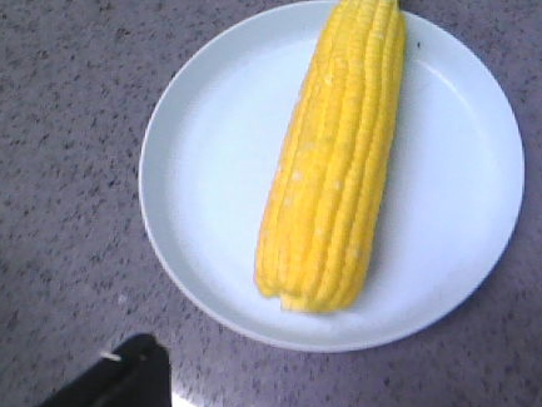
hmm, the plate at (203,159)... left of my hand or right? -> left
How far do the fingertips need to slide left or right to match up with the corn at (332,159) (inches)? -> 0.6 inches to the left
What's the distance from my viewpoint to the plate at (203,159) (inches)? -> 12.5 inches
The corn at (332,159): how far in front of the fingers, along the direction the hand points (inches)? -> 6.3 inches
